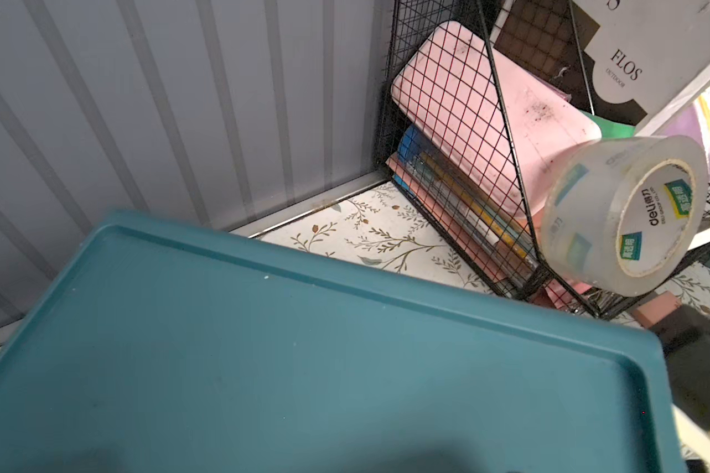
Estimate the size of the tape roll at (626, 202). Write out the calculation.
Physical size ≈ 11.5 cm
Edge pixels: (550, 190), (698, 226)
Apparent size = √((698 − 550)² + (226 − 190)²) = 152 px
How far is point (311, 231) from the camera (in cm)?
43.9
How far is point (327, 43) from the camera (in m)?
0.36
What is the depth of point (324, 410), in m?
0.11
